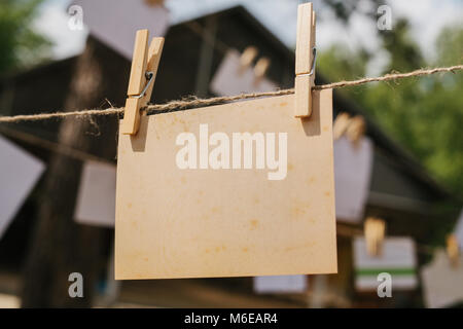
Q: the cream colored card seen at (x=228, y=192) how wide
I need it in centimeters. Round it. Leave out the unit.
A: 14
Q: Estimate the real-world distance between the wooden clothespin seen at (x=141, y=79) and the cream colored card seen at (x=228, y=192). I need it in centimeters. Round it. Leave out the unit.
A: 10
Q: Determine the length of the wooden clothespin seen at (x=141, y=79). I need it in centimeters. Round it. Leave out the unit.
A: 7
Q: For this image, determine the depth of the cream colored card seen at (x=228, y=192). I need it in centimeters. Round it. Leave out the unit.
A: 45
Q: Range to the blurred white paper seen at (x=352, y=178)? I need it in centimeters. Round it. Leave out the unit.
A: 90
